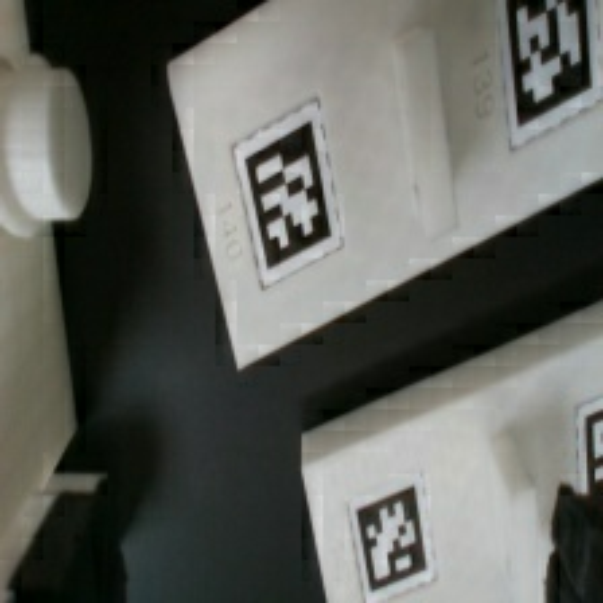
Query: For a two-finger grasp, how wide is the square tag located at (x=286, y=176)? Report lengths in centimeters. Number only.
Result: 2.5
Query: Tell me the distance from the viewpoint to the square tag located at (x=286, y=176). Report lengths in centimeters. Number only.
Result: 12.2
